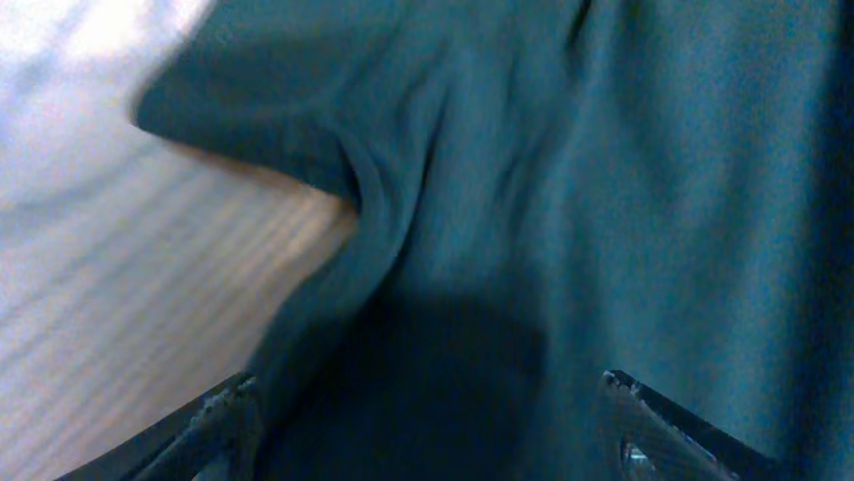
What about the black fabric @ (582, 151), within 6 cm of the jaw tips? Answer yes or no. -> no
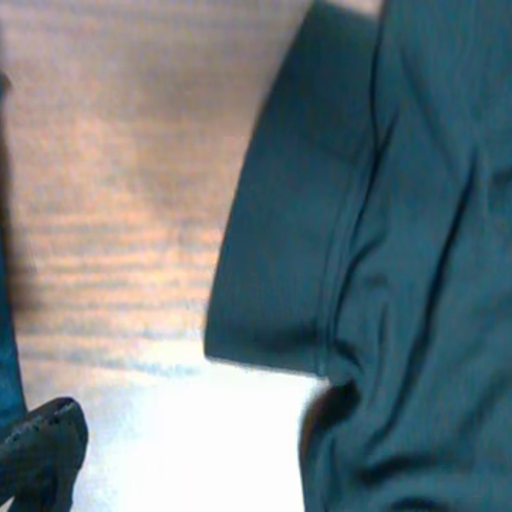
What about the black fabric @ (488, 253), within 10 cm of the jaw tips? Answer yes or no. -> no
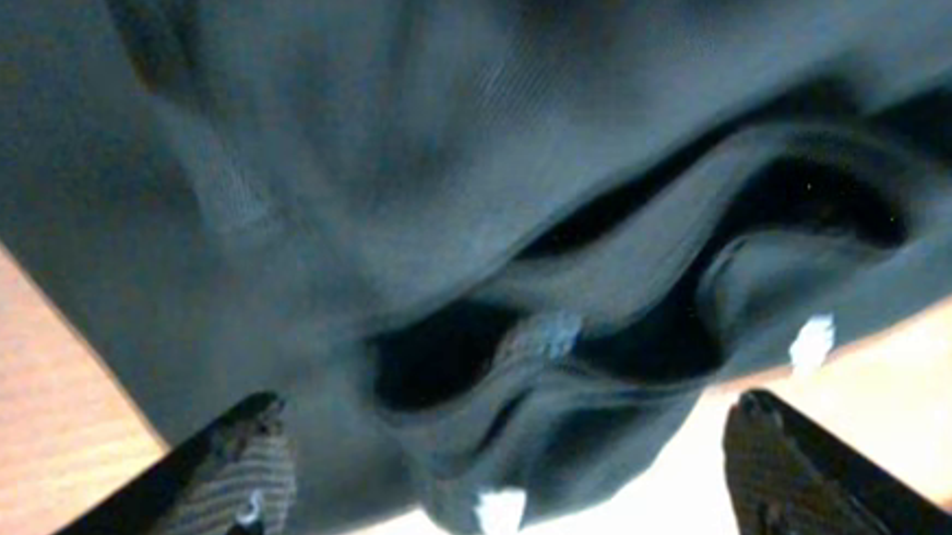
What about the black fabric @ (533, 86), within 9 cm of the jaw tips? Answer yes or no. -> yes
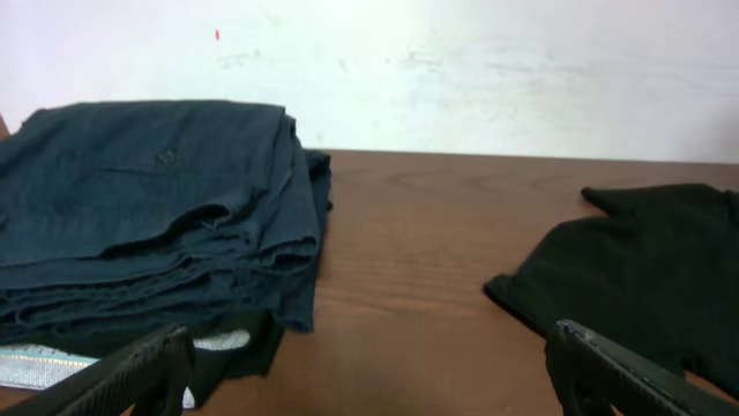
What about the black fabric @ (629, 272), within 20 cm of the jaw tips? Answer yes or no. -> no
